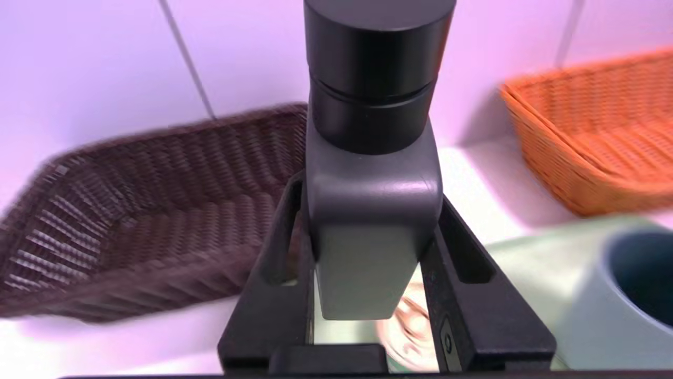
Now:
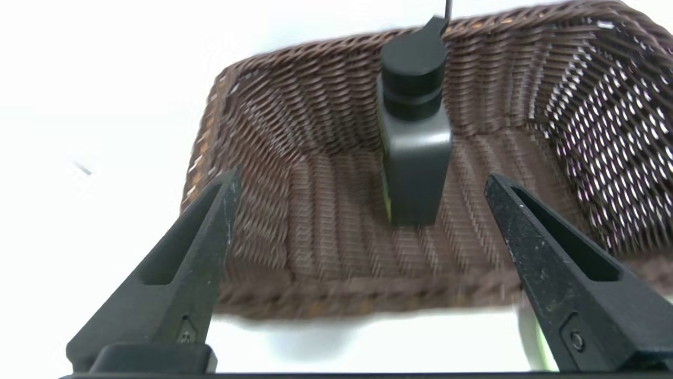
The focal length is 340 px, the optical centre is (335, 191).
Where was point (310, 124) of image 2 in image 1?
[134, 194]
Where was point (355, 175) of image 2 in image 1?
[171, 230]
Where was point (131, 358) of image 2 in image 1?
on the gripper
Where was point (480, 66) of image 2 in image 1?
[243, 147]
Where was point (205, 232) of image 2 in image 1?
on the gripper
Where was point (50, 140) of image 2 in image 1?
out of view
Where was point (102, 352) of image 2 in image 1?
on the gripper
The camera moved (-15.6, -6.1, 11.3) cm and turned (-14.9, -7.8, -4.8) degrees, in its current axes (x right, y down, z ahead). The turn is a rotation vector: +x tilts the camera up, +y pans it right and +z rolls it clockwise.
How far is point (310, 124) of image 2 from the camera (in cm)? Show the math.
Match in image 1: (134, 194)
Lens distortion: small
Corrected for the turn = (134, 194) rotated by (14.9, 7.8, 4.8) degrees = (190, 92)
Parallax in x = 190 - 310 = -120 px
Pixels from centre = 190 - 335 = -145 px
Depth = (focal length * move right - pixels from centre * move ahead) / parallax = (340 * (-15.6) - (-145) * 11.3) / (-120) = (-5304 - (-1638.5)) / (-120) = -3665.5 / (-120) = 30.5 cm
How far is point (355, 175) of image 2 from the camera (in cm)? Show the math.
Match in image 1: (171, 230)
Lens distortion: small
Corrected for the turn = (171, 230) rotated by (14.9, 7.8, 4.8) degrees = (225, 130)
Parallax in x = 225 - 355 = -130 px
Pixels from centre = 225 - 335 = -110 px
Depth = (focal length * move right - pixels from centre * move ahead) / parallax = (340 * (-15.6) - (-110) * 11.3) / (-130) = (-5304 - (-1243)) / (-130) = -4061 / (-130) = 31.2 cm
